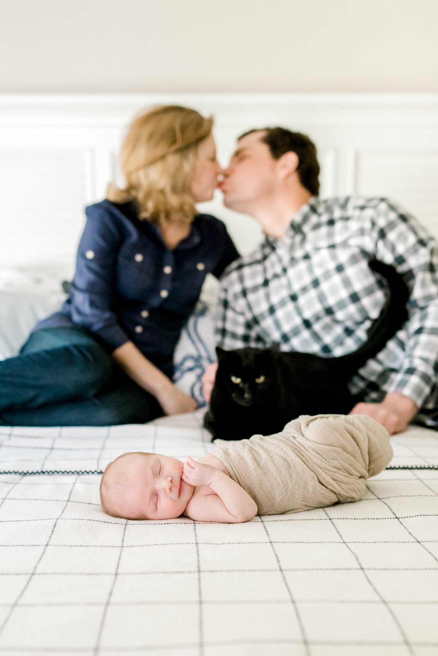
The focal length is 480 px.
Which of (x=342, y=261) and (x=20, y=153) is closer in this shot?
(x=342, y=261)

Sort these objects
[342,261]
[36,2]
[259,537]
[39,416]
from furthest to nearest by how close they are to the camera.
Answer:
[36,2]
[342,261]
[39,416]
[259,537]

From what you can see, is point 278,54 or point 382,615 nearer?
point 382,615

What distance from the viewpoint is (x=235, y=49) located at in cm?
192

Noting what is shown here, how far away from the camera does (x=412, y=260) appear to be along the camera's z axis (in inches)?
55.0

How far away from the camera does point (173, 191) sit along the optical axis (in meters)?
1.50

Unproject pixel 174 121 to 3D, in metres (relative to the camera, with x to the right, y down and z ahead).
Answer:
(-0.14, -0.64, 1.48)

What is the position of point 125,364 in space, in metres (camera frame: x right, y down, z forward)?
(-0.29, 0.11, 1.48)

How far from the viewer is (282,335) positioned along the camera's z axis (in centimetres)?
161

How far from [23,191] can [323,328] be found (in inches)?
54.0

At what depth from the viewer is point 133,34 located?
1.88 metres

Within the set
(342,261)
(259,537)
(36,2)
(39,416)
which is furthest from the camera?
(36,2)

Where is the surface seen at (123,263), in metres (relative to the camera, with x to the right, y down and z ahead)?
(-0.30, -0.20, 1.52)

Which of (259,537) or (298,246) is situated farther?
(298,246)

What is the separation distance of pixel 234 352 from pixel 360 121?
1368 mm

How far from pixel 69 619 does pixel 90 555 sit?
13cm

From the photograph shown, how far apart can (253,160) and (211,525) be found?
4.17ft

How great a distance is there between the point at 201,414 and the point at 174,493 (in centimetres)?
68

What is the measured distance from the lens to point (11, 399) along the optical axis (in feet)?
3.99

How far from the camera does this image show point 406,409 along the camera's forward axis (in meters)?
1.29

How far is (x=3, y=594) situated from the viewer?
56 cm

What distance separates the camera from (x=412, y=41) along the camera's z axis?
1.90 m

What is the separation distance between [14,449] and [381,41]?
196 centimetres
